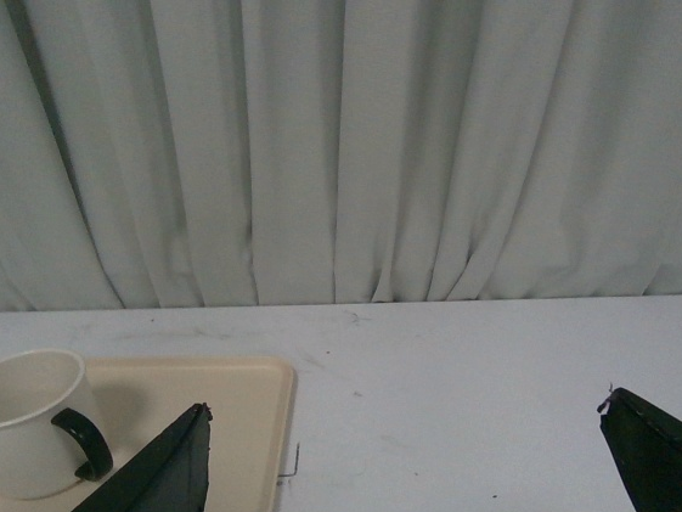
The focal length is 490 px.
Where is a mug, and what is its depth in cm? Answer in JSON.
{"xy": [26, 420], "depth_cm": 33.9}
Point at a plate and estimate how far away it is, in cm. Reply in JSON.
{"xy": [227, 403], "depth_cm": 47.9}
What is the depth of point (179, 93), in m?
0.460
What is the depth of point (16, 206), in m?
0.528
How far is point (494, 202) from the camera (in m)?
0.541
